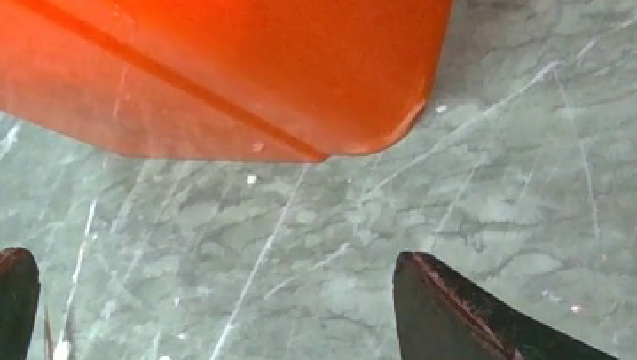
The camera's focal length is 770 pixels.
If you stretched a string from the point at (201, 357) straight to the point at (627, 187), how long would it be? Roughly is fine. My estimate is 0.19 meters.
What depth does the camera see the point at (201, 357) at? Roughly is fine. The depth is 0.35 meters.
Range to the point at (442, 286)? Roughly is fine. I'd say 0.12 meters.
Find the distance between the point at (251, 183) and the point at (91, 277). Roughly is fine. approx 0.12 meters
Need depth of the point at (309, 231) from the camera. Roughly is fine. 0.33 meters from the camera.
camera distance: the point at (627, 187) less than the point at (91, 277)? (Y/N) Y
